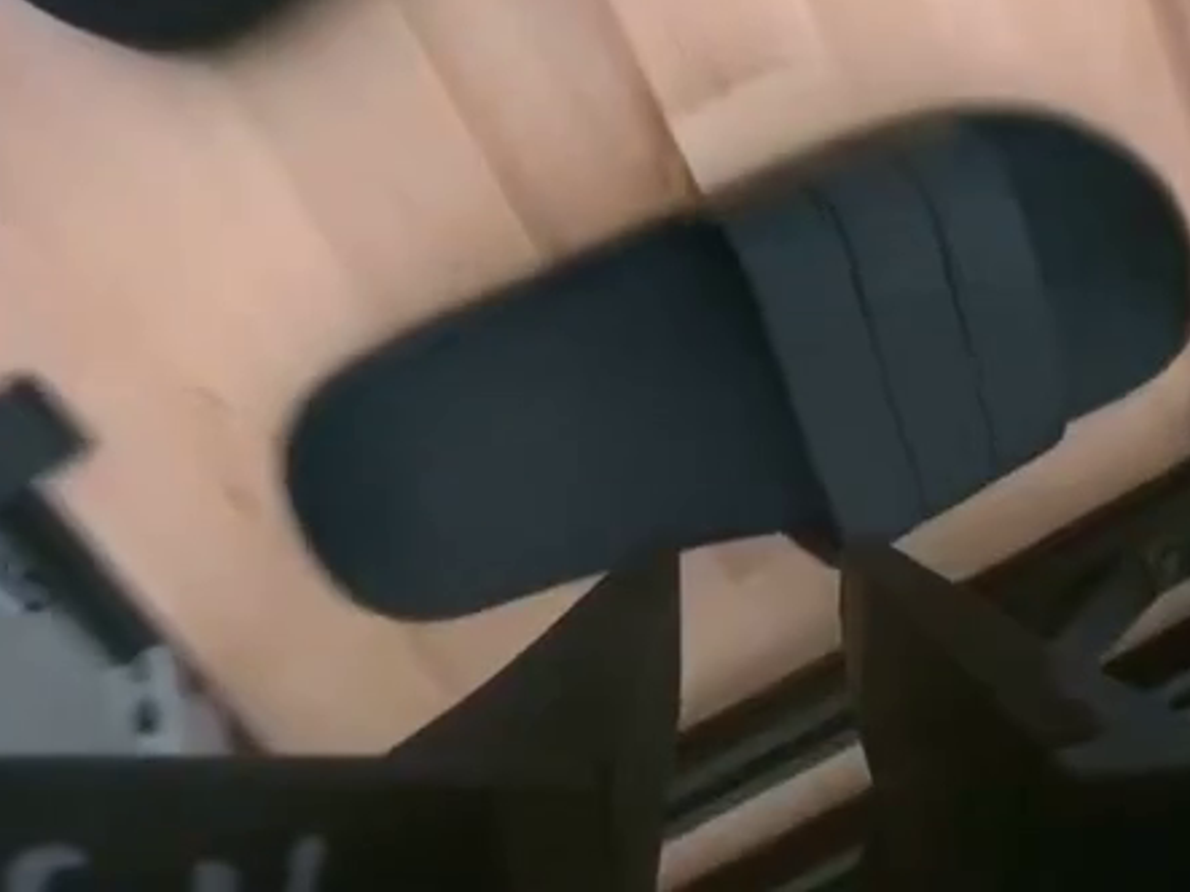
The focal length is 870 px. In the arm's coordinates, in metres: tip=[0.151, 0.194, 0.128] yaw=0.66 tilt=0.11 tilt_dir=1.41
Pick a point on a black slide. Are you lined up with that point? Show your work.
Black slide: at (807, 358)
Spot straight below the gripper: (690, 348)
Error right in the image: about 0.026 m
Error up in the image: about 0.003 m
Image right, in the arm's axes = (cos(yaw), sin(yaw)) = (cos(0.66), sin(0.66)) = (0.790, 0.613)
Image up, in the arm's axes = (-sin(yaw), cos(yaw)) = (-0.613, 0.790)
Move = error right * image right + error up * image up = 0.026 * (0.790, 0.613) + 0.003 * (-0.613, 0.790) = (0.019, 0.018) m
New position = tip + move = (0.151, 0.194) + (0.019, 0.018) = (0.170, 0.212) m
Length of the move = sqrt(0.019^2 + 0.018^2) = 0.026 m
Lined up (within 0.02 m)? 0.026 >= 0.02, so no
